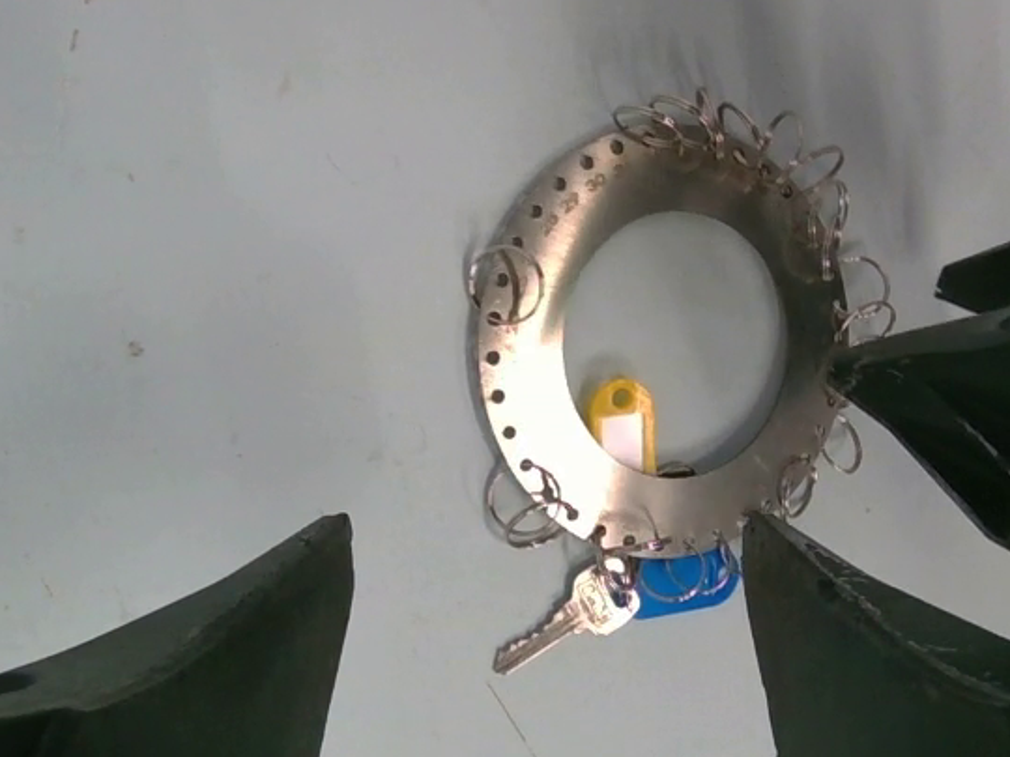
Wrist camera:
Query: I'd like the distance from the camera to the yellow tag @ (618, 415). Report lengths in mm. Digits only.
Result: 255
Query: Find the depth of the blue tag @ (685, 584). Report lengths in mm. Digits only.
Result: 278
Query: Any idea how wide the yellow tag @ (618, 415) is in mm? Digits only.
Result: 21
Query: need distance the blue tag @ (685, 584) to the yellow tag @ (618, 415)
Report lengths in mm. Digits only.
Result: 67
